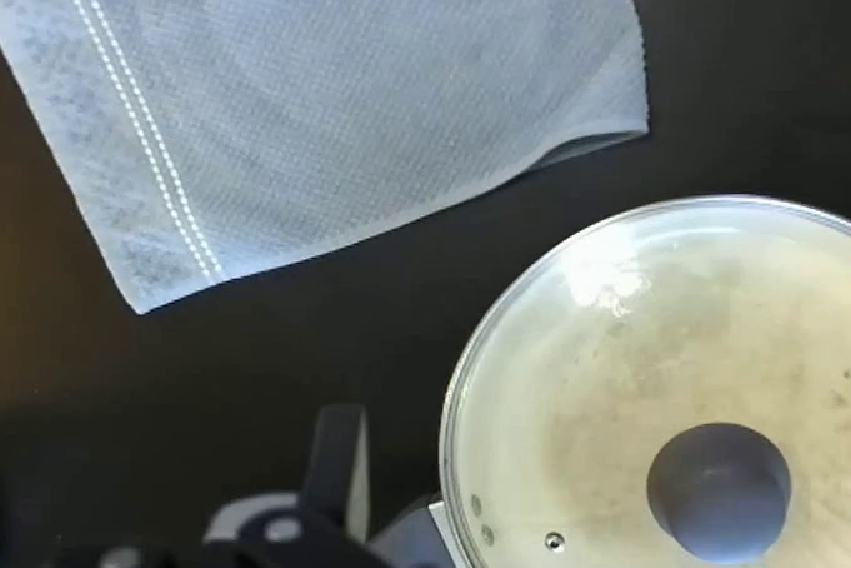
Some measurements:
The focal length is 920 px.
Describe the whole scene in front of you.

A bluish-grey cloth with two dotted white lines near one edge lies on a dark surface at the top of the view. At the lower right is a round, light-coloured pan covered by a clear lid with a metal rim and a rounded grey-blue knob. Dark parts of my gripper show at the lower left.

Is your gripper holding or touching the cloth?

No, it isn't touching it.

Jaw opening for the knob at x=719, y=492?

About 64 mm.

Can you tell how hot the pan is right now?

No, I can't tell its temperature.

What's the depth of the knob at x=719, y=492 in this frame?

About 417 mm.

